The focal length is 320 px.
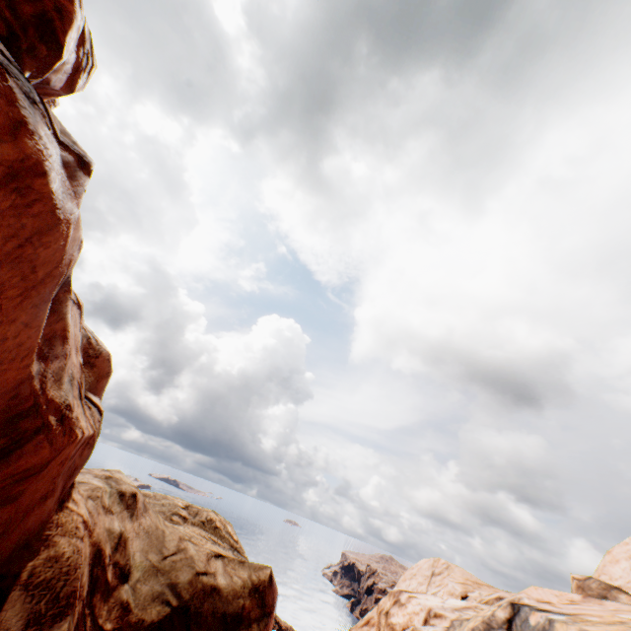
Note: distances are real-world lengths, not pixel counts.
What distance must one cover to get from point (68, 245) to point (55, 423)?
2800 millimetres

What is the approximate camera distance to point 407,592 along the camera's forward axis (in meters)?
28.4

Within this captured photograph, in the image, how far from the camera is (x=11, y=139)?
9.44 ft

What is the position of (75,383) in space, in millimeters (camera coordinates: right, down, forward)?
(-4866, 1369, 6395)

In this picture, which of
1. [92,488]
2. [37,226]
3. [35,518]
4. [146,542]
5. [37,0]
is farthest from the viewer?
[146,542]

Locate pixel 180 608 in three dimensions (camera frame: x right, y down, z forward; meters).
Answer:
(-3.18, 6.93, 7.46)

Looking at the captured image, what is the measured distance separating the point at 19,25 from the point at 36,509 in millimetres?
6753

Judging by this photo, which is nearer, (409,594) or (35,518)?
(35,518)

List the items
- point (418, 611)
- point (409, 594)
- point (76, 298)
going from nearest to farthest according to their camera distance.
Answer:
point (76, 298) → point (418, 611) → point (409, 594)

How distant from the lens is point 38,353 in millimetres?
4793

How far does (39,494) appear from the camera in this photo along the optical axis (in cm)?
509

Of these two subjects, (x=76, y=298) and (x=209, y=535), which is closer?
(x=76, y=298)

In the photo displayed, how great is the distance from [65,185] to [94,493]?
305 inches

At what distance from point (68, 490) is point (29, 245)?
19.3ft

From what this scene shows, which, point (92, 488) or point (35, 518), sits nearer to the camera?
point (35, 518)

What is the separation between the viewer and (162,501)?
13.3m

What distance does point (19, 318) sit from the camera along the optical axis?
3.87 metres

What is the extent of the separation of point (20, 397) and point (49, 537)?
2.80m

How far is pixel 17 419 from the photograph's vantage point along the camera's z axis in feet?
13.8

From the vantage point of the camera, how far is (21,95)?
3211 millimetres

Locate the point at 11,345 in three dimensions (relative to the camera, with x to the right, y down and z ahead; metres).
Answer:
(-3.73, 0.37, 3.87)

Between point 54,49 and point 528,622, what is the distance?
1130 inches

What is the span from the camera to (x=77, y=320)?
7.11m
